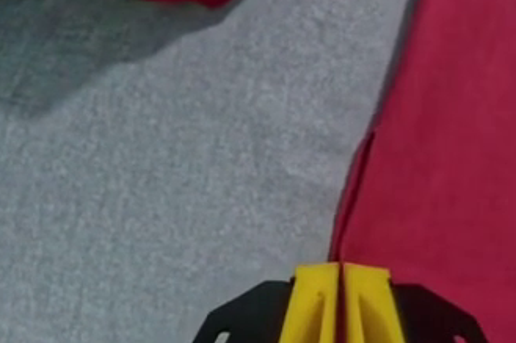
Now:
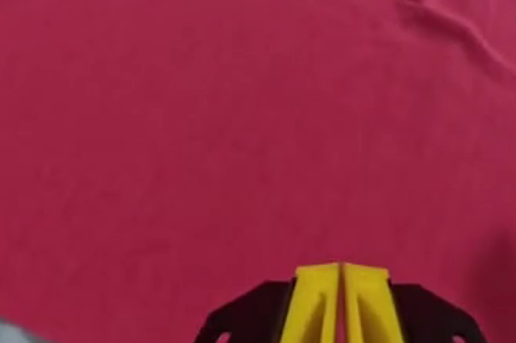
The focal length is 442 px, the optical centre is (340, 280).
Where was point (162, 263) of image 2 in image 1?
out of view
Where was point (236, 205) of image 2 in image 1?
out of view
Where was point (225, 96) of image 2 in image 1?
out of view
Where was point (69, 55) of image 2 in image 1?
out of view
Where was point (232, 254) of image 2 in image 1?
out of view
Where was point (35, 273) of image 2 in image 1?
out of view
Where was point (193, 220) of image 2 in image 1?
out of view
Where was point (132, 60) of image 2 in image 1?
out of view
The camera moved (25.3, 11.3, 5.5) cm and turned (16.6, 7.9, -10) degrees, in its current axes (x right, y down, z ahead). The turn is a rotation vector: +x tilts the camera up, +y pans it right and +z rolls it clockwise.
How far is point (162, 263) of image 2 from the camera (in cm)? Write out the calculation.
In image 1: out of view, so can't triangulate
Depth by eye ~ 18.7 cm
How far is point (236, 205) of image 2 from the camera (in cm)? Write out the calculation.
In image 1: out of view, so can't triangulate
Depth by eye ~ 20.2 cm
